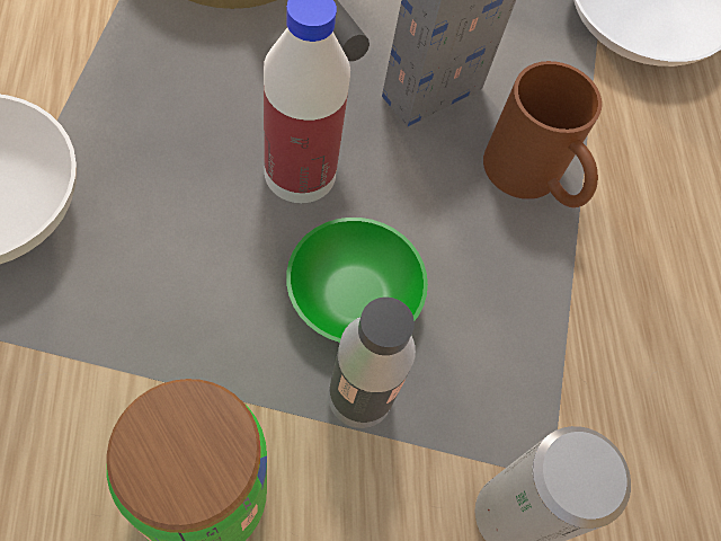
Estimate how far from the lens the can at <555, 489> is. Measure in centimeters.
The z-distance from the camera to the can at <555, 489> is 39.3 centimetres.
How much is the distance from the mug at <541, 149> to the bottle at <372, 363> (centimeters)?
A string stretched from the mug at <541, 149> to the bottle at <372, 363> would measure 23.8 centimetres.
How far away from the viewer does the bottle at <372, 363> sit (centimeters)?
The photo places the bottle at <372, 363> at a depth of 43.6 centimetres.
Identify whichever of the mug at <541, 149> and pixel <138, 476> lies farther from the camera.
Between the mug at <541, 149> and pixel <138, 476>, the more distant from the lens is the mug at <541, 149>.
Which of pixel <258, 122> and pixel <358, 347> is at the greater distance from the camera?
Seen from the camera, of pixel <258, 122> and pixel <358, 347> the further one is pixel <258, 122>.
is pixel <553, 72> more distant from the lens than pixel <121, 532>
yes
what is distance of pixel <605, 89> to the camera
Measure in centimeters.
Pixel <605, 89> sits 69.9 centimetres from the camera.
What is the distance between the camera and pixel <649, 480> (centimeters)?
The photo places pixel <649, 480> at a depth of 53.9 centimetres.
